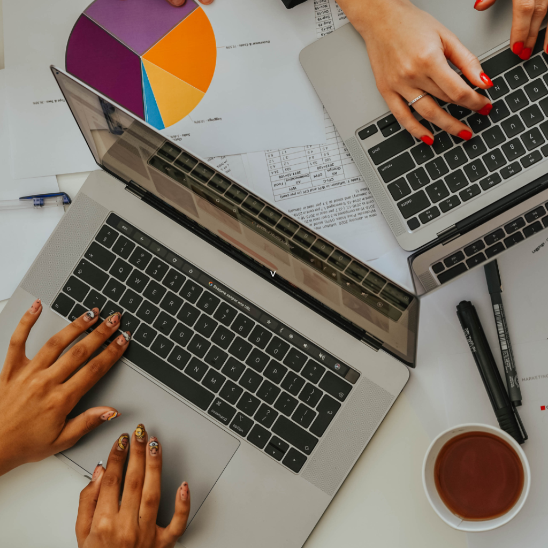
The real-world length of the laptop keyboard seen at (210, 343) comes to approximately 264 mm.
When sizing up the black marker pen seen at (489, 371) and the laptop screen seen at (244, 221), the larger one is the laptop screen.
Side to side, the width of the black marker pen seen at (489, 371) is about 16 mm.
